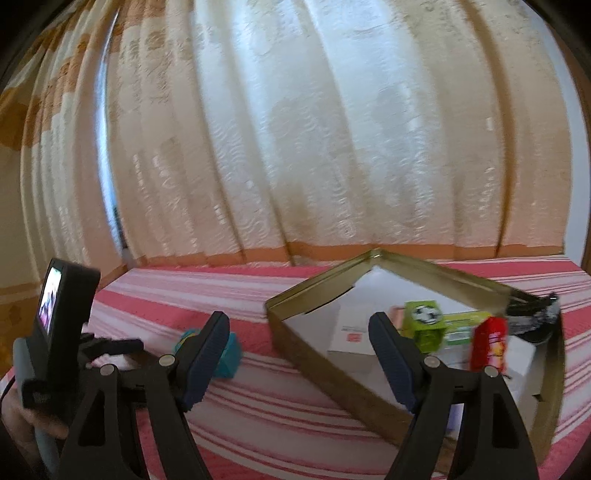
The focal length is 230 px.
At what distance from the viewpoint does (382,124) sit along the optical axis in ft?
0.967

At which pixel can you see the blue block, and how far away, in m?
(229, 355), 0.196 m

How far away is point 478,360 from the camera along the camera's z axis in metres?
0.127

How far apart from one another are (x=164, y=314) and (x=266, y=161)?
323mm

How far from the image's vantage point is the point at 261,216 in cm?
38.7

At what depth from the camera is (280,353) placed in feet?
0.739

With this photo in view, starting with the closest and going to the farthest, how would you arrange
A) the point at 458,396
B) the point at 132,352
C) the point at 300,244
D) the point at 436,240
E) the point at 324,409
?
1. the point at 458,396
2. the point at 324,409
3. the point at 132,352
4. the point at 436,240
5. the point at 300,244

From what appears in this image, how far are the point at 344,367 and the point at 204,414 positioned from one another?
0.135 metres

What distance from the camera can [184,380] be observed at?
0.062 meters

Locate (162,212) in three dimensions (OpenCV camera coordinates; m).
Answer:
(-0.307, -0.095, 0.445)

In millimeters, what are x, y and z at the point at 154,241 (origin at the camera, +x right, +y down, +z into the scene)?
(-359, -32, 487)

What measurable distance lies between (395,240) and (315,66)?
32.2cm

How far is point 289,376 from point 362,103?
385 mm

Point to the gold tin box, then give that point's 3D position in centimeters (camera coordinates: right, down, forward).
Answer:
[318,292], at (2.5, 4.7, 27.8)

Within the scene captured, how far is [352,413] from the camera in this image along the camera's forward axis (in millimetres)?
143

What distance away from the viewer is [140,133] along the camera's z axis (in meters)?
0.367

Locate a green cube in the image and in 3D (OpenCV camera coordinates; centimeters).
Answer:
(425, 321), at (10.6, 5.6, 16.2)

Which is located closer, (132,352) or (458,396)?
(458,396)

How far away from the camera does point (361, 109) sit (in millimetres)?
299

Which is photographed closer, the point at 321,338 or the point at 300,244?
the point at 321,338
